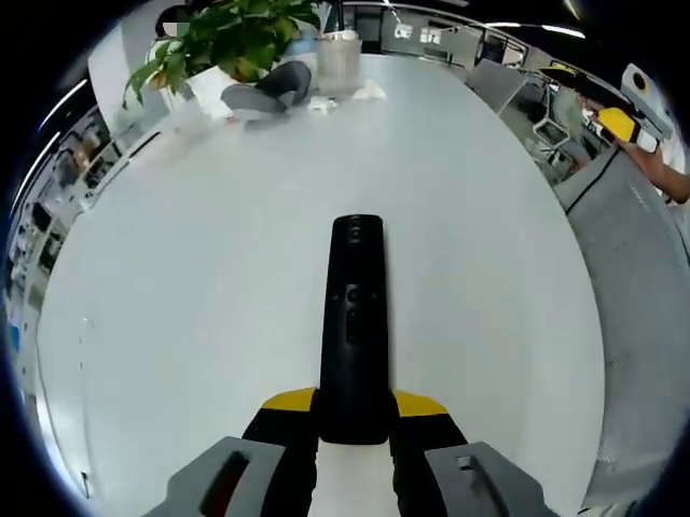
Input: i wonder if the long black remote is wider than 60mm
Write 1 for yes and 0 for no.
Output: 0
